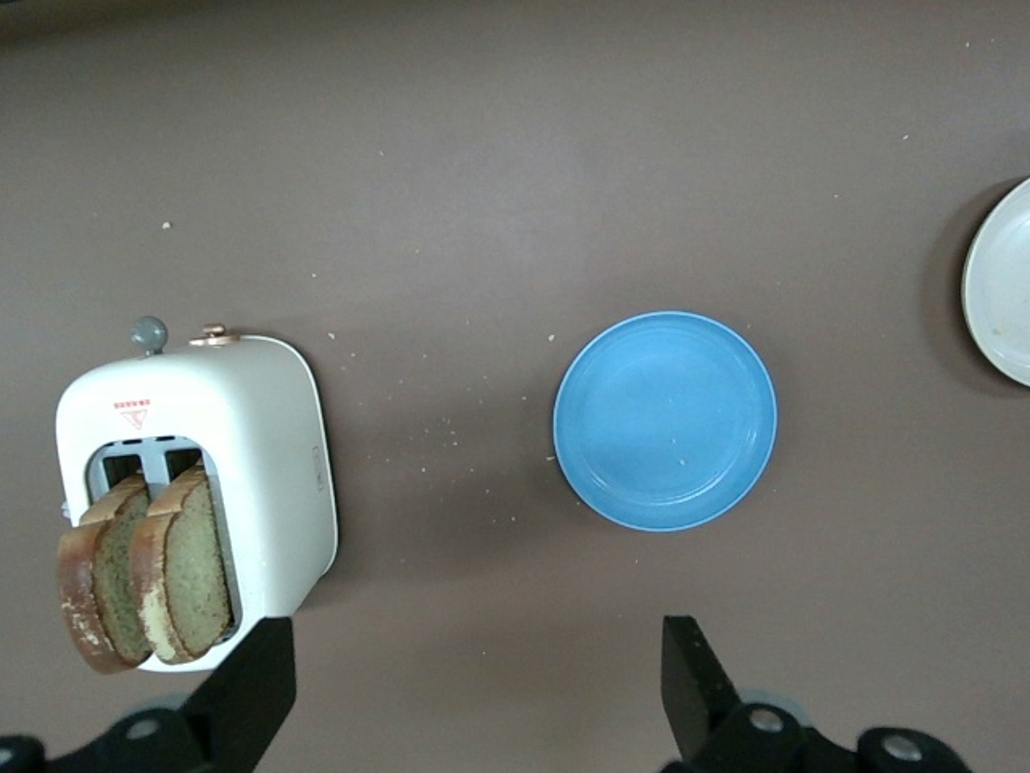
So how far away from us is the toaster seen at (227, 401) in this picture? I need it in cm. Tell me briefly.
That's 40.7 cm.
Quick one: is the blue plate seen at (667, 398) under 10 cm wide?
nope
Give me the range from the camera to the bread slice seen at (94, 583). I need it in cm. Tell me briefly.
That's 35.6 cm.
